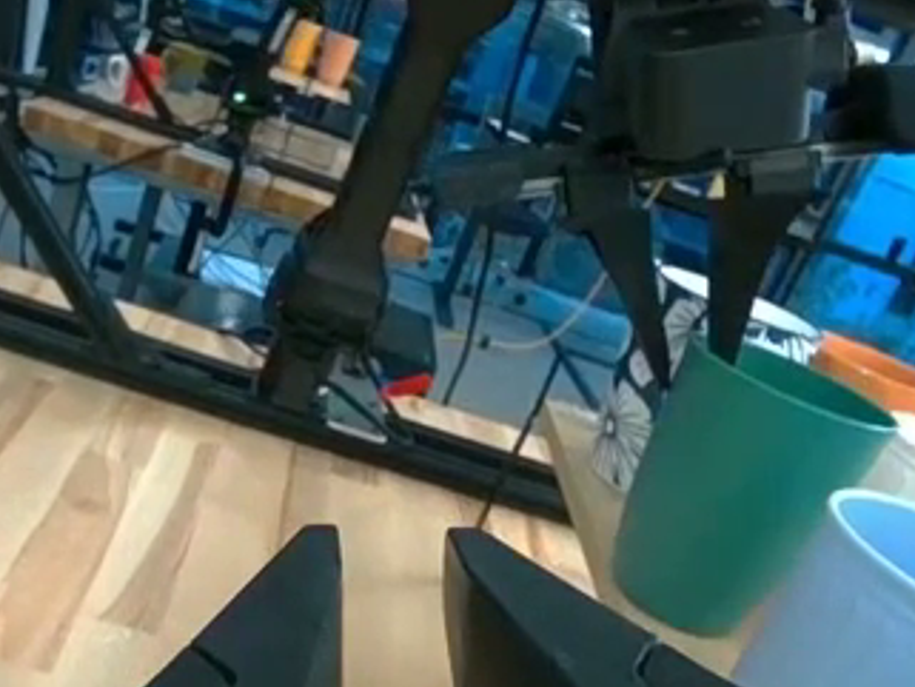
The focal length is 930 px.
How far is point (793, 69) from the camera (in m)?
0.268
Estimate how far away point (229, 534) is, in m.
0.591
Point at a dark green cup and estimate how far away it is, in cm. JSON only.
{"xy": [771, 437], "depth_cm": 32.0}
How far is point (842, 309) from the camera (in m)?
4.744
